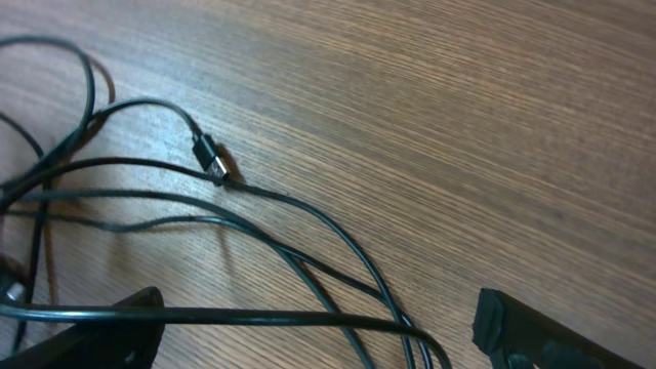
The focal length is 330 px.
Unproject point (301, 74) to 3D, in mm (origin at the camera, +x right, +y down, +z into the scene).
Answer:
(-14, -67, 203)

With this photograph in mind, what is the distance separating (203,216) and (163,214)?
0.025 m

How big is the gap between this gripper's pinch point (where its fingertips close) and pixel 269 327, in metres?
0.088

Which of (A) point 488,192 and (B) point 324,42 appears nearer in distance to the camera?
(A) point 488,192

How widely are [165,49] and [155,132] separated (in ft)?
0.196

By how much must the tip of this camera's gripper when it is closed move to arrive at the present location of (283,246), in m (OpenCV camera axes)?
(-0.022, -0.001, 0.082)

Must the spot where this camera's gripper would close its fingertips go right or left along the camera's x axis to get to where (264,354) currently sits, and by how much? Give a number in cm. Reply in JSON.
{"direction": "left", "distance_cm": 3.0}

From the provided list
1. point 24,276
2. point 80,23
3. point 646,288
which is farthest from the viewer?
point 80,23

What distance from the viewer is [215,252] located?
181 millimetres

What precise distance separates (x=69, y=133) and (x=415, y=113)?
21.7cm

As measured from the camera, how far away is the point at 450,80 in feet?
0.625

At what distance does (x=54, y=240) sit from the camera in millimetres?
194

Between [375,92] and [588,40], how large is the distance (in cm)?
12.4

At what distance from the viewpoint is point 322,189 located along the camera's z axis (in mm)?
183

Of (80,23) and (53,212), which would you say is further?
(80,23)

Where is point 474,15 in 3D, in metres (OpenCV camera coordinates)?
(0.090, -0.101, 0.199)

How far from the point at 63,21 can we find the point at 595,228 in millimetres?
358

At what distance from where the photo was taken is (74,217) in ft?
0.644

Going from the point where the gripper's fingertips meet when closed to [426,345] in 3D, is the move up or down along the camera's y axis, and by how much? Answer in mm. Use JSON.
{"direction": "down", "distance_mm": 42}

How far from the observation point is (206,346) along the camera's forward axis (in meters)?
0.169

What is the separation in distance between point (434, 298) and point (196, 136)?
15.9 centimetres

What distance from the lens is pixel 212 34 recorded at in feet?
0.716

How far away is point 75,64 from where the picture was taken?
8.88 inches

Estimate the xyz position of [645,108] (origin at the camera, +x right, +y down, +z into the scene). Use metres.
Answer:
(0.169, -0.040, 0.174)

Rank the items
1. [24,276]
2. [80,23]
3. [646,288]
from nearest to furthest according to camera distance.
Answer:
1. [646,288]
2. [24,276]
3. [80,23]

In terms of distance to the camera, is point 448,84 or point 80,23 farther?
point 80,23

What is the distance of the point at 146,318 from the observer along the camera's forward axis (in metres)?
0.085
